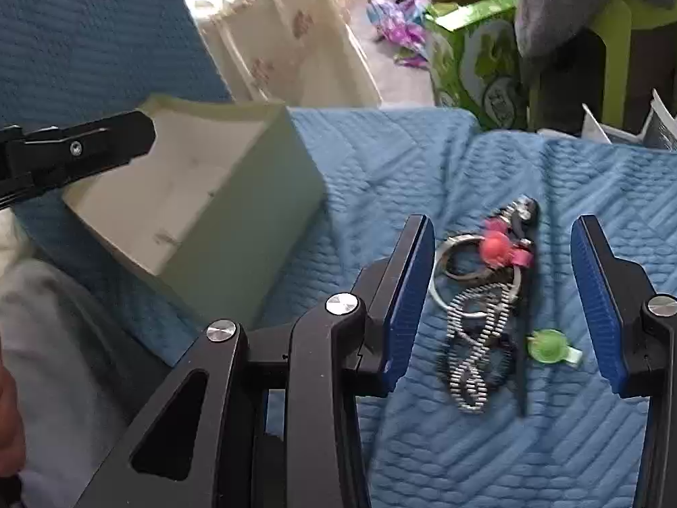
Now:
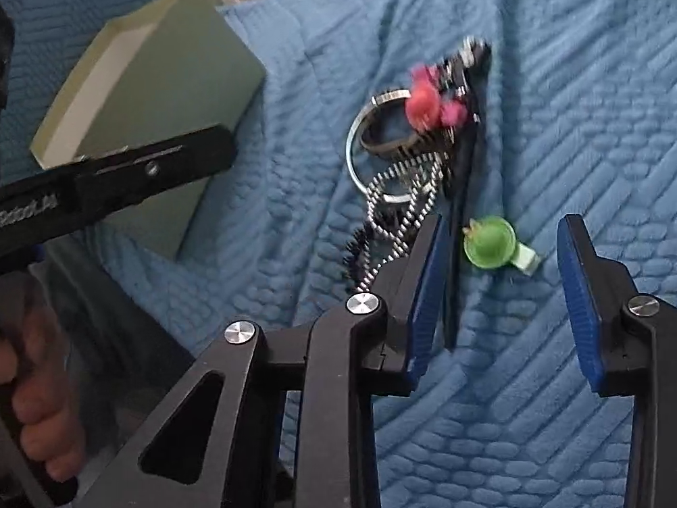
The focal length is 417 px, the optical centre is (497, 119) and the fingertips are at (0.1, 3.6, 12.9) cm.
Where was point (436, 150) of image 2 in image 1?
[503, 281]
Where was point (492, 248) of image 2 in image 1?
[550, 349]
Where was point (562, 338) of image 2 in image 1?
[598, 406]
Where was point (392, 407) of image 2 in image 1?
[477, 459]
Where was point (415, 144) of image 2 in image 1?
[489, 276]
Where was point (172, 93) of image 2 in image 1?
[260, 203]
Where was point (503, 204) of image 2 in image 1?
[554, 320]
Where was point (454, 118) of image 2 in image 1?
[521, 261]
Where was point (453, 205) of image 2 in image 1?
[520, 321]
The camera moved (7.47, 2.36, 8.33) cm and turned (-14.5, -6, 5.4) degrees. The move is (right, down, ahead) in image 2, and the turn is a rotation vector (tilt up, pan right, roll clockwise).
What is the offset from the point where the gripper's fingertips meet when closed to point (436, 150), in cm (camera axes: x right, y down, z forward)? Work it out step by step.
Same point in image 1: (503, 281)
Lens distortion: small
Corrected for the turn = (503, 281) rotated by (14.5, 6, -5.4) degrees = (555, 166)
Disparity in x = 555 − 436 = 119 px
Pixels from centre = 555 − 497 = 58 px
Depth = (focal length × move right − pixels from centre × move ahead) ÷ disparity = (417 × 7.47 − 58 × 8.33) ÷ 119 = (3114.99 − 483.14) ÷ 119 = 2631.85 ÷ 119 = 22.1 cm
Right of the camera = (x − centre x) × depth ÷ focal length = (436 − 497) × 22.1 ÷ 417 = -3.2 cm
Down from the camera = (y − centre y) × depth ÷ focal length = (150 − 119) × 22.1 ÷ 417 = 1.6 cm
Offset = (right, down, depth) − fingertips = (-3.2, 1.6, 22.1) − (0.1, 3.6, 12.9) = (-3.3, -2.0, 9.2) cm
Between the fingers? no
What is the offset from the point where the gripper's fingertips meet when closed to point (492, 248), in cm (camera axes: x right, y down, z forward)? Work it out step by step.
Same point in image 1: (550, 349)
Lens distortion: too large to triangulate
Depth ≈ 17.8 cm
Right of the camera ≈ -0.2 cm
Down from the camera ≈ 5.7 cm
Offset = (right, down, depth) − fingertips = (-0.2, 5.7, 17.8) − (0.1, 3.6, 12.9) = (-0.3, 2.1, 4.9) cm
Between the fingers? no
